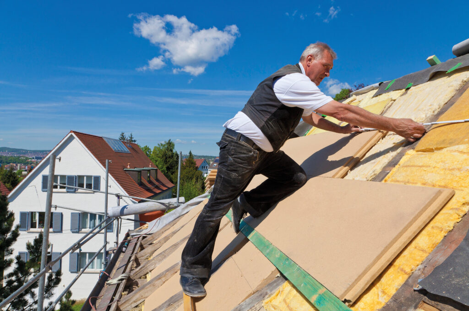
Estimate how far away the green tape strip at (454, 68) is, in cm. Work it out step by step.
Endpoints: (446, 73), (461, 63)
Real size ≈ 16.8 cm
Size in pixels = sqrt((461 - 446)^2 + (73 - 63)^2) = 18 px
Focal length ≈ 290 px
Depth = focal length * real size / size in pixels = 290 * 16.8 / 18 = 270.7 cm
